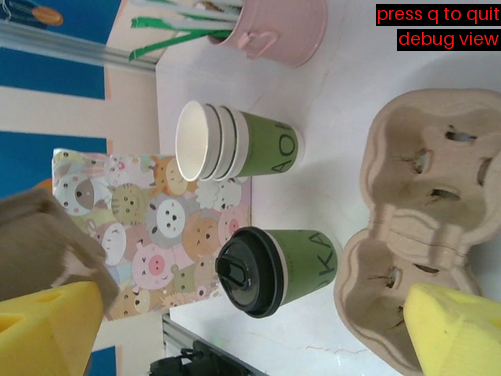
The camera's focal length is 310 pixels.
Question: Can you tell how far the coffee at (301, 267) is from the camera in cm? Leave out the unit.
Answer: 29.6

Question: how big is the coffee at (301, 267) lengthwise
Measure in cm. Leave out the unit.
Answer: 12.5

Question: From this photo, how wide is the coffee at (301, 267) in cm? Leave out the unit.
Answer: 7.9

